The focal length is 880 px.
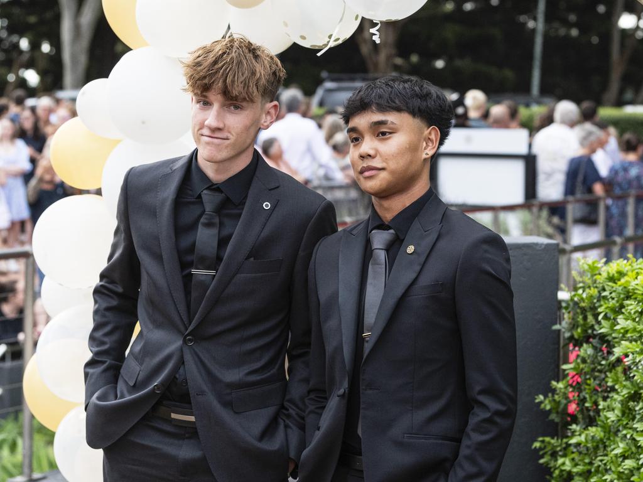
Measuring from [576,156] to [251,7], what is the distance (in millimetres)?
7110

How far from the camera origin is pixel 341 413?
2.56m

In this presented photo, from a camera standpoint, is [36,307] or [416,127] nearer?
[416,127]

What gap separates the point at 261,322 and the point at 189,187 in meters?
0.52

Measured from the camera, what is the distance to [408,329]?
2510mm

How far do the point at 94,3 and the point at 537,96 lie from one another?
1410 cm

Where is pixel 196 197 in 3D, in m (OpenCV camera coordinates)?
(-0.41, -0.14, 2.89)

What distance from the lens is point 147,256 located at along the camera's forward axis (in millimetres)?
2869

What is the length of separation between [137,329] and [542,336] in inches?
66.6

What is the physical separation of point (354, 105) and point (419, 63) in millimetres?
37816

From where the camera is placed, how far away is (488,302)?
97.3 inches

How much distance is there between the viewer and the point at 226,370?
278 centimetres

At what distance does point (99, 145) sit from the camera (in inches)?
151

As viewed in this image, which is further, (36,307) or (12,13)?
(12,13)

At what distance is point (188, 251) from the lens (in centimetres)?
284

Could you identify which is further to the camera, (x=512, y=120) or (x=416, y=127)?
(x=512, y=120)

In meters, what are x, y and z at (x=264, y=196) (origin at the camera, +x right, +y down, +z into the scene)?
(-0.19, -0.15, 2.88)

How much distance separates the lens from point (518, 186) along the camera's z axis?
358 inches

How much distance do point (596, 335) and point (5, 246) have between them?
816 cm

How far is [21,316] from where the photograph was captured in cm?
507

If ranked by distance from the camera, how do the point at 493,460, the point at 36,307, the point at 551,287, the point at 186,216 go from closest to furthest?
the point at 493,460, the point at 186,216, the point at 551,287, the point at 36,307

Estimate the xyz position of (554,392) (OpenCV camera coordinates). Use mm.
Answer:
(994, 648, 3748)

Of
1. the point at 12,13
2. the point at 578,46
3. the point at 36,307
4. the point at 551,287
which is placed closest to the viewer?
the point at 551,287
